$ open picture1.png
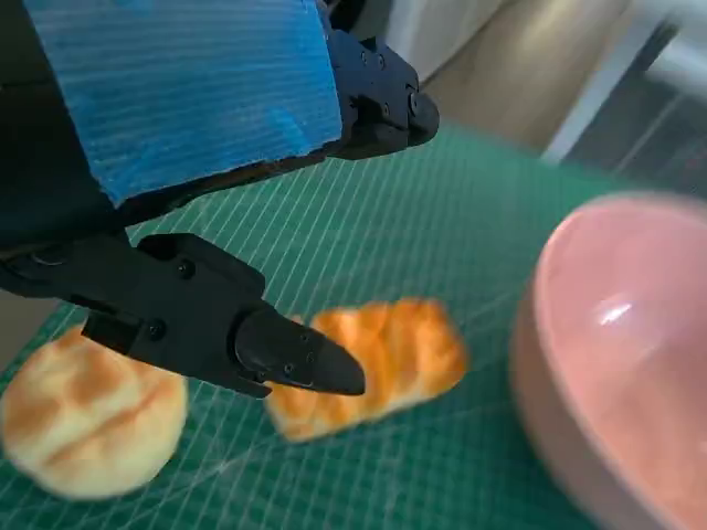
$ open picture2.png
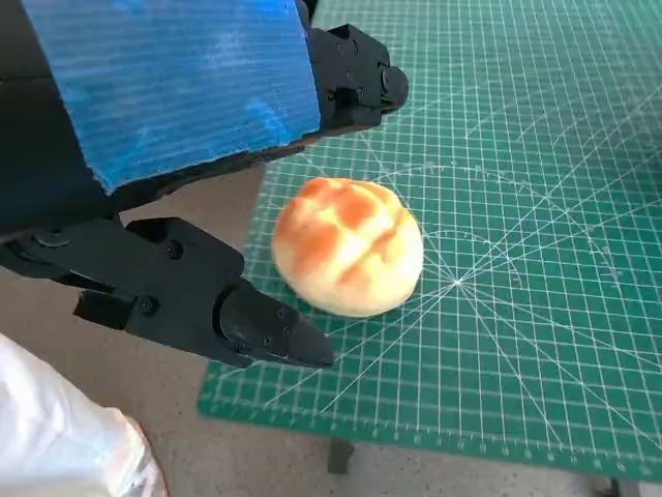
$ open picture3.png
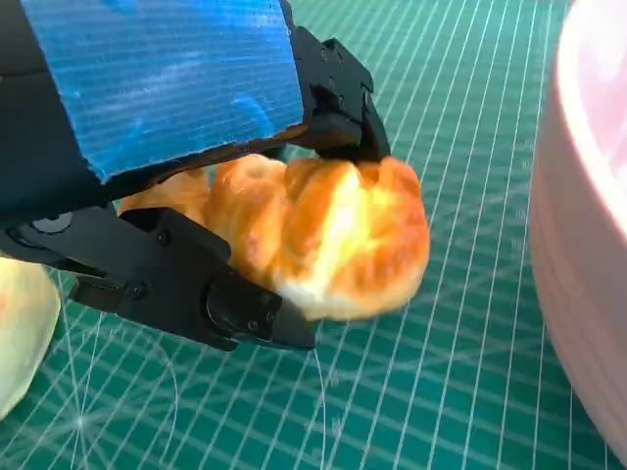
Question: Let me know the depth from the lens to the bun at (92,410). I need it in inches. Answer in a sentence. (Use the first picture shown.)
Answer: The camera is separated from the bun at (92,410) by 6.9 inches.

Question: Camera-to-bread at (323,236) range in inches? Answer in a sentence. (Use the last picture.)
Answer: The distance between the camera and the bread at (323,236) comes out to 4.5 inches.

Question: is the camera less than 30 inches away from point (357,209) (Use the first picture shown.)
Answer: Yes

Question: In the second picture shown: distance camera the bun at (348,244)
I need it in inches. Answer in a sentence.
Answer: The camera sees the bun at (348,244) at a depth of 7.1 inches.

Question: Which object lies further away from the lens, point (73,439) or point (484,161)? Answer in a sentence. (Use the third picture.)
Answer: Of point (73,439) and point (484,161), the more distant from the viewpoint is point (484,161).

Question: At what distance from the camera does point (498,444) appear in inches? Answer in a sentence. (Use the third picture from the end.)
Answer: Point (498,444) sits 9.8 inches from the camera.

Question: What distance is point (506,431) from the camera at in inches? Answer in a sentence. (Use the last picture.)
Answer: The distance between the camera and point (506,431) comes out to 4.8 inches.

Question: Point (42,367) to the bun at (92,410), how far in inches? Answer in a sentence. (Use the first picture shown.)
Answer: The distance from point (42,367) to the bun at (92,410) is 1.1 inches.

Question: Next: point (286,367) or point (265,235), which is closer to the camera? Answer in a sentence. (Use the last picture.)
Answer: For point (286,367) versus point (265,235), closer to the camera is point (265,235).

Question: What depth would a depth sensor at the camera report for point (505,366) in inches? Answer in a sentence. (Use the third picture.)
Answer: The distance between the lens and point (505,366) is 5.3 inches.

